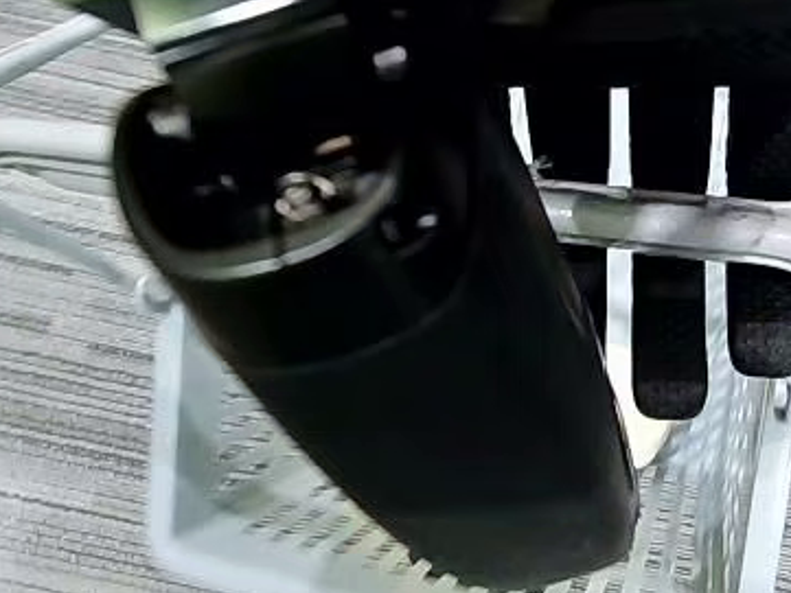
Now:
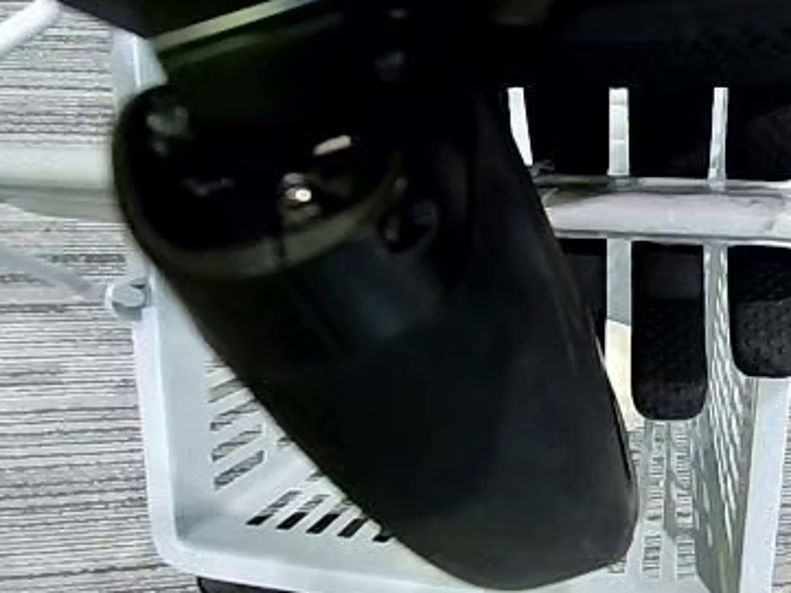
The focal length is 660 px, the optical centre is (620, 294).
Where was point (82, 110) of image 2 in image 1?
hidden
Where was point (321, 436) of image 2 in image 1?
on the gripper
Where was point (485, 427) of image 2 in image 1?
on the gripper
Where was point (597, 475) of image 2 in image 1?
on the gripper
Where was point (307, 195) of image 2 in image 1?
on the gripper
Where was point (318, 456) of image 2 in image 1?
on the gripper
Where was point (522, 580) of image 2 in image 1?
on the gripper
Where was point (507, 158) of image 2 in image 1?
on the gripper
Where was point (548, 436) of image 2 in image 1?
on the gripper
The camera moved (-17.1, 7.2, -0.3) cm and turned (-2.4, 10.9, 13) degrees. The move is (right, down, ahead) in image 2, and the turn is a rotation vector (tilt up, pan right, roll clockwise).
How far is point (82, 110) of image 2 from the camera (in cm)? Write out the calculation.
Same point in image 1: hidden, so can't triangulate
Depth: about 56.5 cm
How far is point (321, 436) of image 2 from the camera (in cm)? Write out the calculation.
Same point in image 1: it moves with the camera, so can't triangulate
Depth: about 6.4 cm
